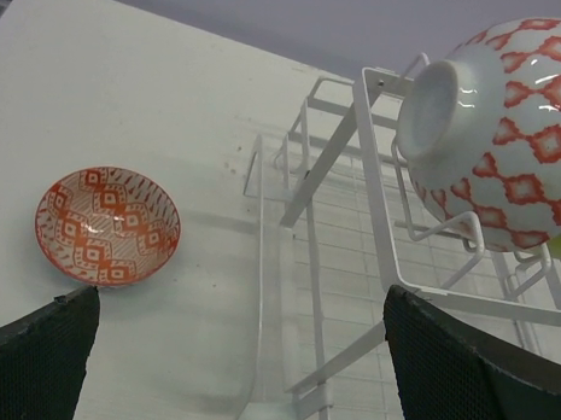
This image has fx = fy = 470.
1. Depth estimate for the point at (465, 133), please. Report lengths in centimeters. A rough figure will do.
Approximately 21 centimeters.
2. Depth estimate for the point at (449, 82), please. Report lengths in centimeters. A rough figure will do.
Approximately 22 centimeters.
3. Depth estimate for the point at (81, 228), please. Report lengths in centimeters. A rough figure will do.
Approximately 42 centimeters.
4. Depth estimate for the point at (16, 206), please. Report lengths in centimeters. A rough figure will do.
Approximately 43 centimeters.
5. Depth estimate for the point at (405, 33), please. Report lengths in centimeters. A rough figure will do.
Approximately 68 centimeters.
